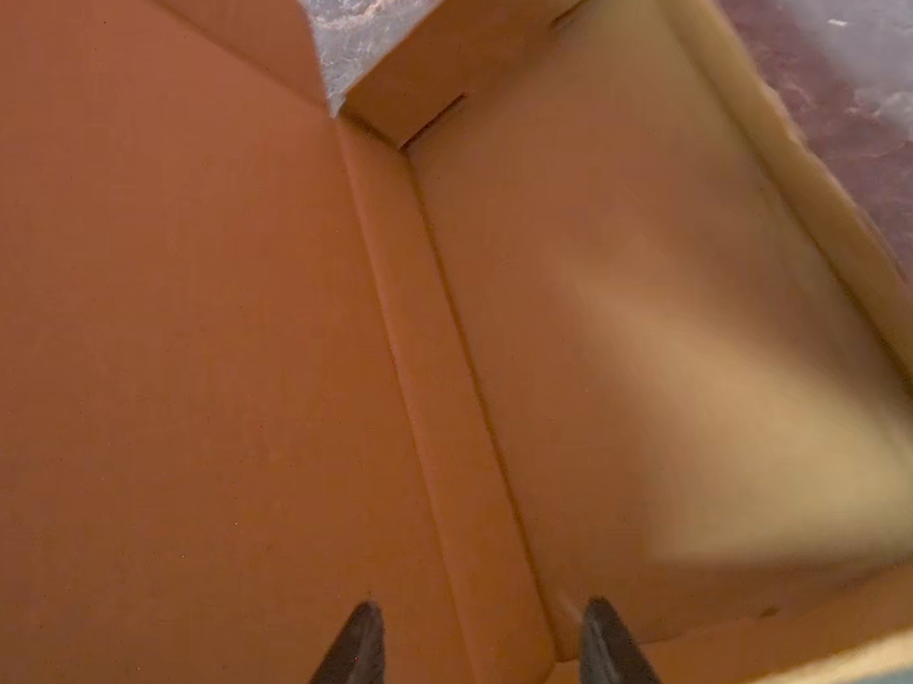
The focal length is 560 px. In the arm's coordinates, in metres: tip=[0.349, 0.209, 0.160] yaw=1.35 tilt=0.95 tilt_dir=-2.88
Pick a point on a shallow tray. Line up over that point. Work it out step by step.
Shallow tray: at (676, 316)
Going straight down, the gripper lands at: (675, 575)
Offset right in the picture ≈ 0.013 m
Offset up in the picture ≈ 0.093 m
Picture right, in the arm's axes = (cos(yaw), sin(yaw)) = (cos(1.35), sin(1.35)) = (0.219, 0.976)
Picture up, in the arm's axes = (-sin(yaw), cos(yaw)) = (-0.976, 0.219)
Move = offset right * picture right + offset up * picture up = 0.013 * (0.219, 0.976) + 0.093 * (-0.976, 0.219) = (-0.088, 0.033) m
Target = tip + move = (0.349, 0.209) + (-0.088, 0.033) = (0.261, 0.242) m
Distance to move = sqrt((-0.088)^2 + 0.033^2) = 0.094 m
Lined up before the move (within 0.02 m)? 0.094 >= 0.02, so no
